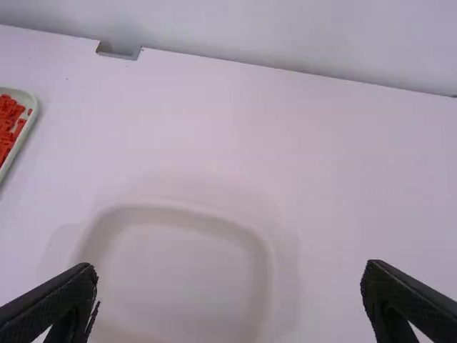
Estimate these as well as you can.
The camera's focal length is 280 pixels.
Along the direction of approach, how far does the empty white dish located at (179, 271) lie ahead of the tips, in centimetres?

About 14.8 centimetres, forward only.

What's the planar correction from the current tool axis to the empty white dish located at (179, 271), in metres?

The gripper should go 0.054 metres left and 0.146 metres down.

